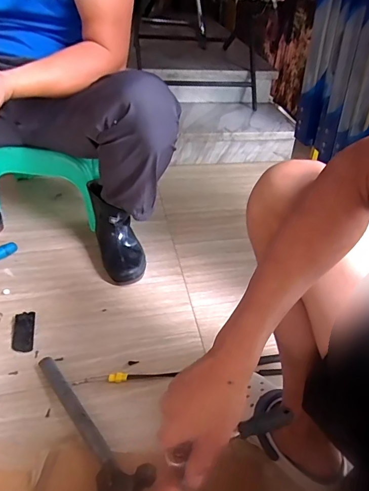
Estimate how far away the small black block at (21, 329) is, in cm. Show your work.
Opposite edges: (24, 312), (22, 353)
Physical size ≈ 8.6 cm
Size in pixels = √((24 - 22)² + (353 - 312)²) = 41 px
Focal length ≈ 380 px
Depth = focal length × physical size / size in pixels = 380 × 8.6 / 41 = 79.7 cm
